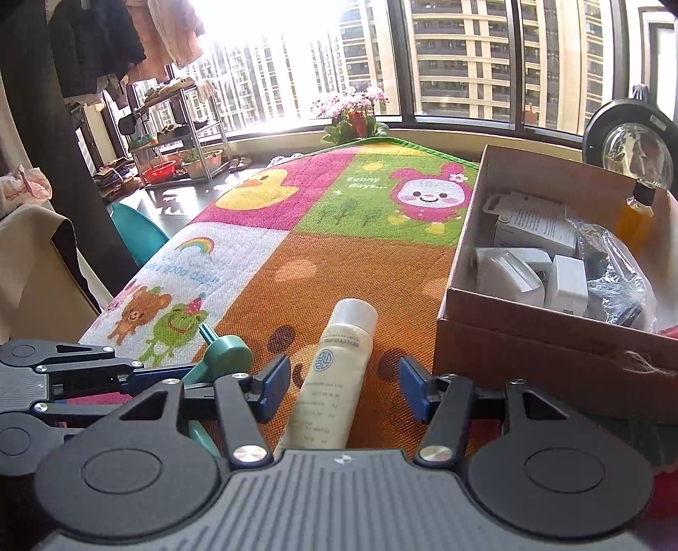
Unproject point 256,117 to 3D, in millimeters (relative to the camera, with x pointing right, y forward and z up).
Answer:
(-693, 2183, 1339)

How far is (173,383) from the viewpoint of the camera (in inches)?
3.25

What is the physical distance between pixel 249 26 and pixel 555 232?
8.038 ft

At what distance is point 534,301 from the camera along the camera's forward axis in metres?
0.154

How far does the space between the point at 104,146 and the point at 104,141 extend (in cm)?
7.0

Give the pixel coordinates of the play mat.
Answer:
(322, 262)

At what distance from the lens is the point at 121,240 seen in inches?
44.91

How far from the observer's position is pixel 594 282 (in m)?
0.151

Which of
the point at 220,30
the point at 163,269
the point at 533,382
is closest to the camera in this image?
the point at 533,382

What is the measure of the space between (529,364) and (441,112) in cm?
195.8

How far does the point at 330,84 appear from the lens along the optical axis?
1810 mm

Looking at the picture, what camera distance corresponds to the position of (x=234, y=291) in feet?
0.830

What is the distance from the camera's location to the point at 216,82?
2.019 metres

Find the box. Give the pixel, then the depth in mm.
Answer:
(546, 343), 111 mm

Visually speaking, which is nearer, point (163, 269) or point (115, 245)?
point (163, 269)

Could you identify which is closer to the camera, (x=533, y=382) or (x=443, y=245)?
(x=533, y=382)

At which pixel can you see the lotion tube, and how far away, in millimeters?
(334, 373), 133 millimeters

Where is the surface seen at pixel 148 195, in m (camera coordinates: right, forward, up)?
(-1.744, 2.346, 0.816)

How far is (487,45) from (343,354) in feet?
6.361

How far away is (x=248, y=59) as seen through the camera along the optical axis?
1829 millimetres
